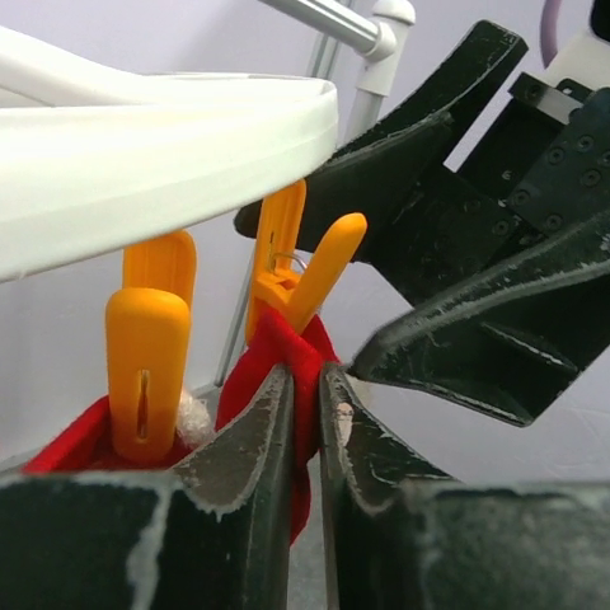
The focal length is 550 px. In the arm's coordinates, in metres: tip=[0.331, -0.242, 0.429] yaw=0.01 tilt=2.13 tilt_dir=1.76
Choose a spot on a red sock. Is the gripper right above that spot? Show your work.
Red sock: at (303, 352)
Spot straight below the gripper: (306, 375)
Error right in the picture ≈ -0.004 m
Error up in the picture ≈ -0.008 m, after correcting for the viewing angle (in raw pixels, the point is above the landing spot)
Picture right, in the arm's axes = (cos(yaw), sin(yaw)) = (cos(0.01), sin(0.01)) = (1.000, 0.010)
Picture up, in the arm's axes = (-sin(yaw), cos(yaw)) = (-0.010, 1.000)
Move = error right × picture right + error up × picture up = -0.004 × (1.000, 0.010) + (-0.008) × (-0.010, 1.000) = (-0.004, -0.008) m
Goal = tip + move = (0.331, -0.242) + (-0.004, -0.008) = (0.327, -0.250) m
Length of the move = √((-0.004)² + (-0.008)²) = 0.009 m
Lined up (within 0.02 m)? 0.009 < 0.02, so yes
